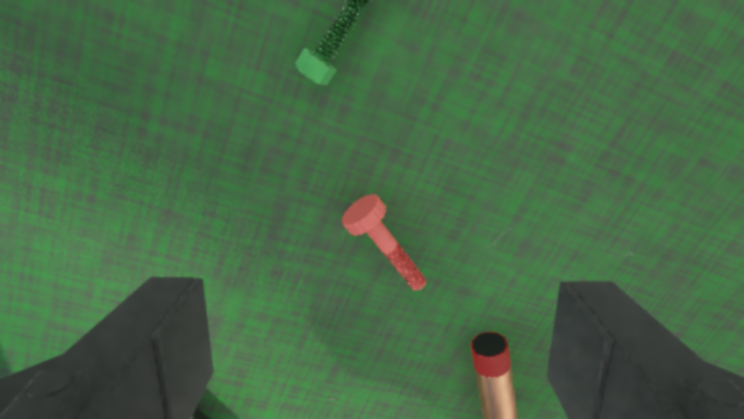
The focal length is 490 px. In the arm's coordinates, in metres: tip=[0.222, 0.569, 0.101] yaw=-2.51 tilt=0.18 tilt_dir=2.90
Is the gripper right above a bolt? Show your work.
Bolt: at (369, 221)
Where the gripper would land: (353, 184)
Gap right in the image ≈ 0.004 m
Gap up in the image ≈ -0.007 m
Image right, in the arm's axes = (cos(yaw), sin(yaw)) = (cos(-2.51), sin(-2.51)) = (-0.807, -0.590)
Image up, in the arm's axes = (-sin(yaw), cos(yaw)) = (0.590, -0.807)
Move = gap right × image right + gap up × image up = 0.004 × (-0.807, -0.590) + (-0.007) × (0.590, -0.807) = (-0.007, 0.003) m
Target = tip + move = (0.222, 0.569) + (-0.007, 0.003) = (0.215, 0.572) m
Distance to move = √((-0.007)² + 0.003²) = 0.008 m
Lined up (within 0.02 m)? 0.008 < 0.02, so yes
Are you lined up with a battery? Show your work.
Battery: at (494, 375)
Where the gripper would land: (353, 184)
Gap right in the image ≈ 0.053 m
Gap up in the image ≈ -0.076 m
Image right, in the arm's axes = (cos(yaw), sin(yaw)) = (cos(-2.51), sin(-2.51)) = (-0.807, -0.590)
Image up, in the arm's axes = (-sin(yaw), cos(yaw)) = (0.590, -0.807)
Move = gap right × image right + gap up × image up = 0.053 × (-0.807, -0.590) + (-0.076) × (0.590, -0.807) = (-0.088, 0.030) m
Target = tip + move = (0.222, 0.569) + (-0.088, 0.030) = (0.134, 0.599) m
Distance to move = √((-0.088)² + 0.030²) = 0.093 m
Lined up (within 0.02 m)? 0.093 ≥ 0.02, so no
